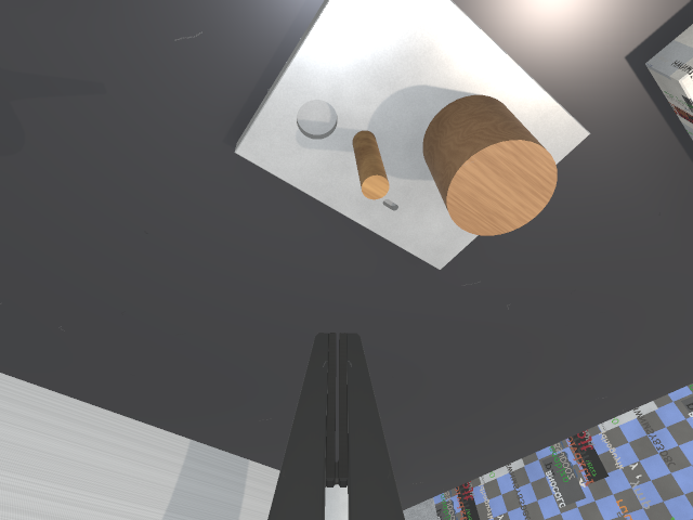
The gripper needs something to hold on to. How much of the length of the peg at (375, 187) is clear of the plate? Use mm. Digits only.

45

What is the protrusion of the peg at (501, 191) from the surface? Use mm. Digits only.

50

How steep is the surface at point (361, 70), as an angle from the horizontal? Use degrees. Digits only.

0

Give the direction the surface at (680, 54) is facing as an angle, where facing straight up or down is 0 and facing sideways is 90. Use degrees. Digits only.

90

